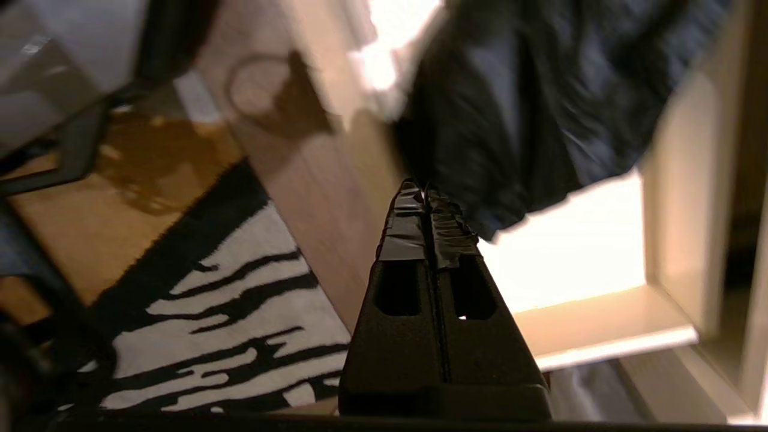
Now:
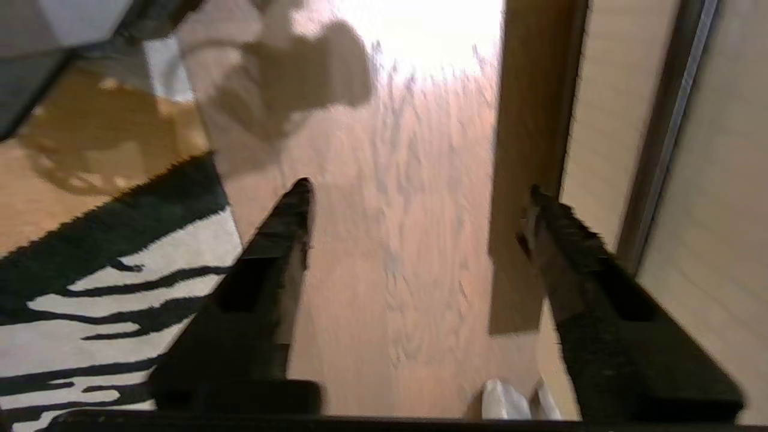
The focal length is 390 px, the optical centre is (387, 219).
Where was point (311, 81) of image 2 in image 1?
[309, 76]
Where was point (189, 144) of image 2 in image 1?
[227, 155]
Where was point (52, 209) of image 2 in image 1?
[144, 231]
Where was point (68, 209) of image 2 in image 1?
[154, 229]
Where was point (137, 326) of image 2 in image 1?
[226, 317]
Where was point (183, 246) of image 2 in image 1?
[244, 242]
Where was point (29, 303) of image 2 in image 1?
[147, 310]
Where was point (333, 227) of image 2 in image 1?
[362, 200]
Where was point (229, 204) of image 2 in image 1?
[270, 198]
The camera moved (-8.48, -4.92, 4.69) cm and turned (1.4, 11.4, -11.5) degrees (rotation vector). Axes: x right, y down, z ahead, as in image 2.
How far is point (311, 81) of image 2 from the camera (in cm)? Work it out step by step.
In image 1: (309, 76)
Lens distortion: small
Without the rotation = (309, 76) rotated by (-1.4, -11.4, 11.5) degrees = (257, 58)
Disparity in x = 257 - 311 = -54 px
Pixels from centre = 257 - 387 = -130 px
Depth = (focal length * move right - pixels from centre * move ahead) / disparity = (390 * (-8.48) - (-130) * 4.69) / (-54) = (-3307.2 - (-609.7)) / (-54) = -2697.5 / (-54) = 50.0 cm
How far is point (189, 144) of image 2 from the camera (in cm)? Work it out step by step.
In image 1: (227, 155)
Lens distortion: small
Without the rotation = (227, 155) rotated by (-1.4, -11.4, 11.5) degrees = (146, 116)
Disparity in x = 146 - 189 = -43 px
Pixels from centre = 146 - 387 = -241 px
Depth = (focal length * move right - pixels from centre * move ahead) / disparity = (390 * (-8.48) - (-241) * 4.69) / (-43) = (-3307.2 - (-1130.29)) / (-43) = -2176.91 / (-43) = 50.6 cm
